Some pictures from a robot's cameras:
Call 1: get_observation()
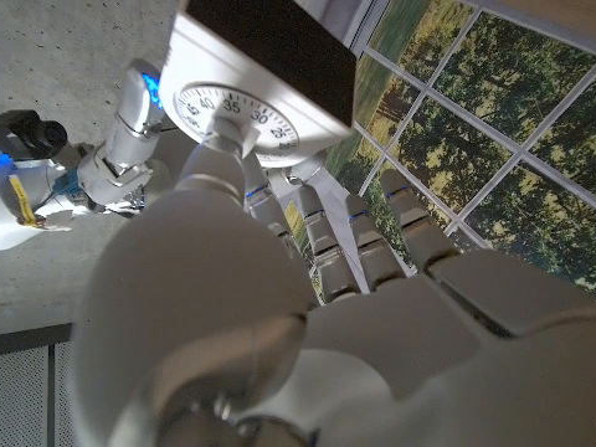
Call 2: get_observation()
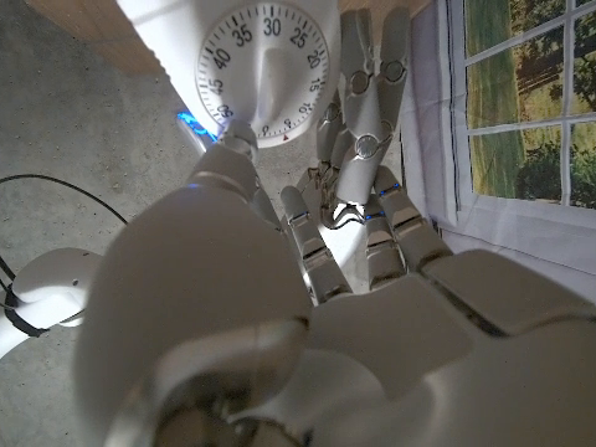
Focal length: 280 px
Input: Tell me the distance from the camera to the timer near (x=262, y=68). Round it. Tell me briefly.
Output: The camera is separated from the timer near (x=262, y=68) by 12cm.
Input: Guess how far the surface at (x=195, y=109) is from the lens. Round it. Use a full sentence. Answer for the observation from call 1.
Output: From where the picture was taken, the surface at (x=195, y=109) is about 12cm away.
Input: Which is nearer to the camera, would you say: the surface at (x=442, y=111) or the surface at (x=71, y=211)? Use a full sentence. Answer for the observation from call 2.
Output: The surface at (x=442, y=111) and the surface at (x=71, y=211) differ in depth, and the closer of them is the surface at (x=442, y=111).
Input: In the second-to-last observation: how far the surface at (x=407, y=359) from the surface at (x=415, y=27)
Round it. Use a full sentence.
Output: The straight-line distance between the surface at (x=407, y=359) and the surface at (x=415, y=27) is 63cm.
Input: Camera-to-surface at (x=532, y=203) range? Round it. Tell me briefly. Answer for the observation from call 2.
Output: The surface at (x=532, y=203) is at a depth of 48cm.
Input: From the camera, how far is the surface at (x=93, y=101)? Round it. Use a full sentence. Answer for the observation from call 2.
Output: Looking through the camera, the surface at (x=93, y=101) is about 89cm away.
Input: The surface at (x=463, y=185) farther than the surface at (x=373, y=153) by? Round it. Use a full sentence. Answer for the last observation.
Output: The extra depth of the surface at (x=463, y=185) over the surface at (x=373, y=153) is 47cm.
